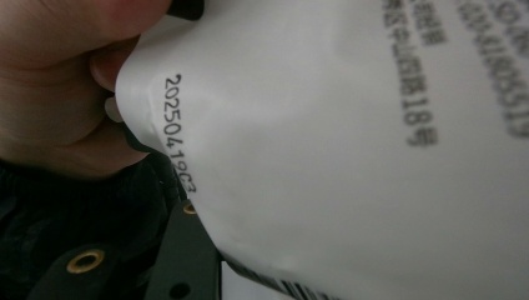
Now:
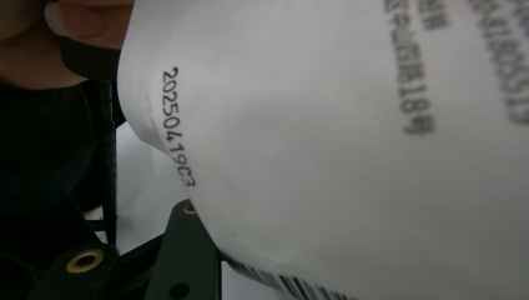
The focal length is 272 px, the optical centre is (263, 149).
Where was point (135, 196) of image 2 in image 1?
hidden
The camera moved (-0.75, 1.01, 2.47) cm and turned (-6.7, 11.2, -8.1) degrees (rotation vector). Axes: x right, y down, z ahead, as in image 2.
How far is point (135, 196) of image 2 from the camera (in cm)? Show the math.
Match in image 1: hidden, so can't triangulate
Estimated depth ~ 26.0 cm
